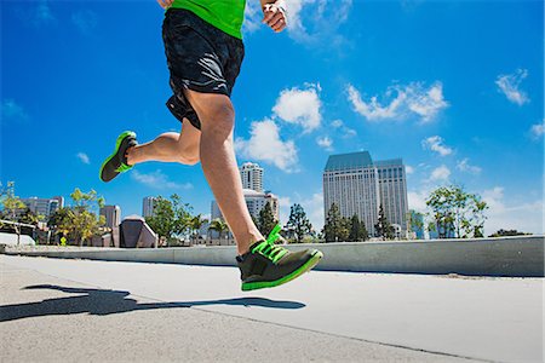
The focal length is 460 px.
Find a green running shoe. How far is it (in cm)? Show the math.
Position in the image: (274, 263)
Endpoints: (240, 270), (322, 254)
Apparent size = sqrt((322 - 240)^2 + (270 - 254)^2) = 84 px
Actual size ≈ 27.1 cm
Distance from the camera = focal length * actual size / apparent size = 460 * 27.1 / 84 = 148.4 cm
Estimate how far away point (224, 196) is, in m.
1.555
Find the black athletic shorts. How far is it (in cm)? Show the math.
Position in the image: (198, 59)
Endpoints: (194, 13), (200, 127)
Apparent size = sqrt((200 - 194)^2 + (127 - 13)^2) = 114 px
Actual size ≈ 42.8 cm
Distance from the camera = focal length * actual size / apparent size = 460 * 42.8 / 114 = 172.7 cm
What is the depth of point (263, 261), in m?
1.477
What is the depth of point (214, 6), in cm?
177.5
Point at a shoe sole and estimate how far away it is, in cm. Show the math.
Position in the image: (286, 277)
Endpoints: (244, 291), (322, 255)
Apparent size = sqrt((322 - 244)^2 + (291 - 255)^2) = 86 px
Actual size ≈ 27.7 cm
Distance from the camera = focal length * actual size / apparent size = 460 * 27.7 / 86 = 148.2 cm
